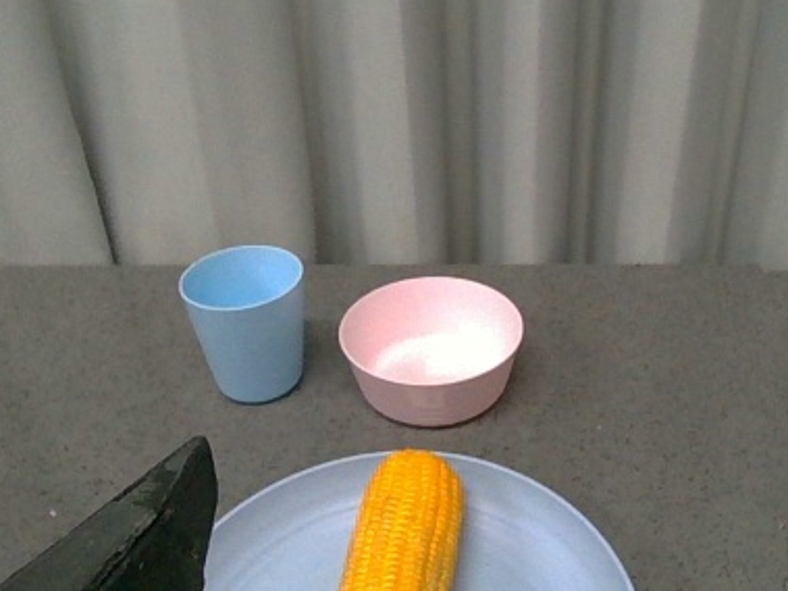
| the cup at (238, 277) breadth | 7 cm |
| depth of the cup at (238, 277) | 56 cm |
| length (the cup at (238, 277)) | 10 cm |
